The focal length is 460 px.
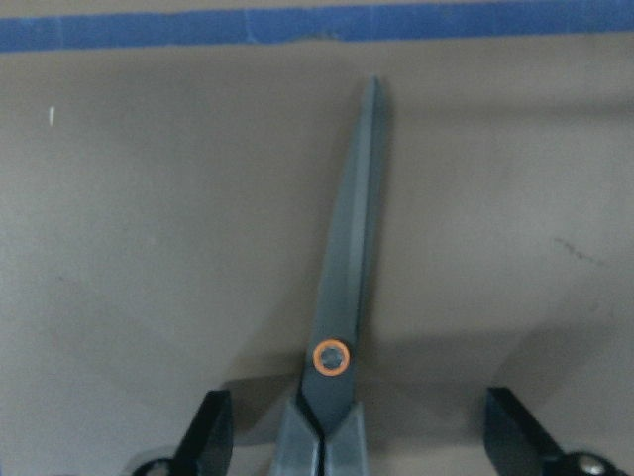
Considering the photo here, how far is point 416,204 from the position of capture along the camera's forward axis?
13.9 cm

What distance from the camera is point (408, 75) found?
0.443 feet

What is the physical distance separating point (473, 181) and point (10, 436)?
0.553 feet

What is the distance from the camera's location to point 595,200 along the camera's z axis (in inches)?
5.43

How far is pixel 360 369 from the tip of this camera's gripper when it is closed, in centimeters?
2.3

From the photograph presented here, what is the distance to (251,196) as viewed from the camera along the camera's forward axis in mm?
139

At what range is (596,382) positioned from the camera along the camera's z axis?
143 millimetres

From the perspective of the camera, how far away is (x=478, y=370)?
14.4 cm

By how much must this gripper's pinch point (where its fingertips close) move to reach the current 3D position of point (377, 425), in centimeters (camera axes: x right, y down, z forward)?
(0.6, 0.2, -1.5)

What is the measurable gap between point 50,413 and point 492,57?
177 mm

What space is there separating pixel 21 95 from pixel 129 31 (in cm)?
3.8

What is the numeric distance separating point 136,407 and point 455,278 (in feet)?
0.36

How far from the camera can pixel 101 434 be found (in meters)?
0.15

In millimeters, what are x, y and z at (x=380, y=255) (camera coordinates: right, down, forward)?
(18, 6, 141)

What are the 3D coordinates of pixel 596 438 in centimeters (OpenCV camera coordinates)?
(8.8, 6.4, 14.5)

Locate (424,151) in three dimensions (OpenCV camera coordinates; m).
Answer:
(0.031, -0.026, 0.137)

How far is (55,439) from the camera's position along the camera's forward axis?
0.15 m

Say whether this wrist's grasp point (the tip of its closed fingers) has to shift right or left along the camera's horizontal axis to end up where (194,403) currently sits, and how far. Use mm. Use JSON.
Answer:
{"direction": "left", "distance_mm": 52}

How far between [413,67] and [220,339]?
0.332ft

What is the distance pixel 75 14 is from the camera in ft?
0.44

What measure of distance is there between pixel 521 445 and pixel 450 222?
0.209 ft
